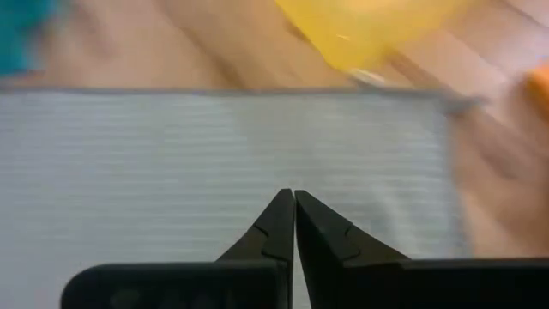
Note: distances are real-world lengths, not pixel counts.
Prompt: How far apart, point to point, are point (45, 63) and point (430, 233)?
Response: 0.347 m

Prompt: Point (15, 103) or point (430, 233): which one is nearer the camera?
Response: Point (430, 233)

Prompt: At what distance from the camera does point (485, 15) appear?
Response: 0.222 m

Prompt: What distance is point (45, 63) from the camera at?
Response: 0.257 m

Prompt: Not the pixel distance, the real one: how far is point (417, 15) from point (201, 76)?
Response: 0.186 m

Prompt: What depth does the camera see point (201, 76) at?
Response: 0.232 m

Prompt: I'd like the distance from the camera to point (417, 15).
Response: 0.229 m

